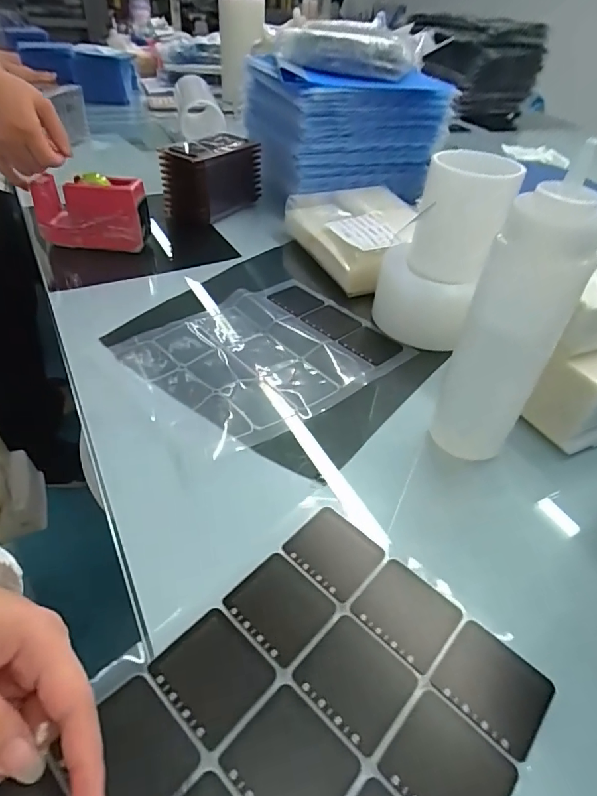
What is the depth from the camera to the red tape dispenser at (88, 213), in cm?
62.3
